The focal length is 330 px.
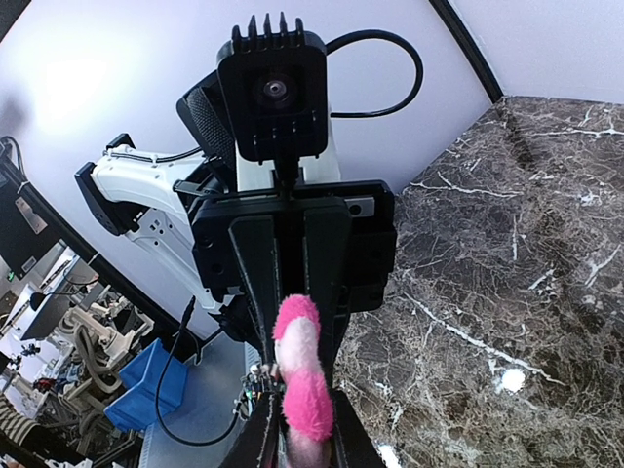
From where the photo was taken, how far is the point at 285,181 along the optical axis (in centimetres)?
15.6

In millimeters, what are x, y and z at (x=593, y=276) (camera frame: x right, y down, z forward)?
(322, 46, 271)

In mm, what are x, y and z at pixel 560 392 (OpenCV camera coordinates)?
(242, 149, 225)

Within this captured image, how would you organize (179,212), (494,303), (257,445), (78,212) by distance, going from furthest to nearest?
(78,212) > (494,303) > (179,212) > (257,445)

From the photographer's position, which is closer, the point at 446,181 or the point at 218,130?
the point at 218,130

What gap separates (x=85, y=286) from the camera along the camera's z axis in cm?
82.5

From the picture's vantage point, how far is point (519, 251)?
37.9 centimetres

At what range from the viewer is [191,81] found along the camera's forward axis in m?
0.601

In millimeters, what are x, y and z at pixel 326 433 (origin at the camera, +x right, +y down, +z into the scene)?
(6, 47, 70)

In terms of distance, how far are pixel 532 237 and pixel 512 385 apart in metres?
0.207

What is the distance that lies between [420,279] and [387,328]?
0.091m

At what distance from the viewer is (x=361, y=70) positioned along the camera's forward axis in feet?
2.160

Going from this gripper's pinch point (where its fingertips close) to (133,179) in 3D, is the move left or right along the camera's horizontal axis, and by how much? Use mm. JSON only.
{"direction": "left", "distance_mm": 187}

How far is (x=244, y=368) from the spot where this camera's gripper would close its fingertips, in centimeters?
58.1

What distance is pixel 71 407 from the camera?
1.876 meters

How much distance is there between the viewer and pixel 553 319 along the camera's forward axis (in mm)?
282

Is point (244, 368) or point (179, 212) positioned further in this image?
point (244, 368)

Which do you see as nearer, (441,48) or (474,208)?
(474,208)

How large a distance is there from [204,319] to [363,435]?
0.800m

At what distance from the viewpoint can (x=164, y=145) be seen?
63.6 cm

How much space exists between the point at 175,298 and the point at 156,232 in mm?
371

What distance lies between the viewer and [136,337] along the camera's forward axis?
3.980ft

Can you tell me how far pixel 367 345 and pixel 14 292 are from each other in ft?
16.442

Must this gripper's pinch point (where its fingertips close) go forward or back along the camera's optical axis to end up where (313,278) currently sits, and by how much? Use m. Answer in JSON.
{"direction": "forward", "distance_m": 0.031}

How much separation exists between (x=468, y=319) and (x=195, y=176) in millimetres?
349

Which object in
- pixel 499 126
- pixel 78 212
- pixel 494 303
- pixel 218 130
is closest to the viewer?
pixel 218 130

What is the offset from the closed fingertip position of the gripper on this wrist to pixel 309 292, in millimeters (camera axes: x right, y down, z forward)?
(2, -31, 27)
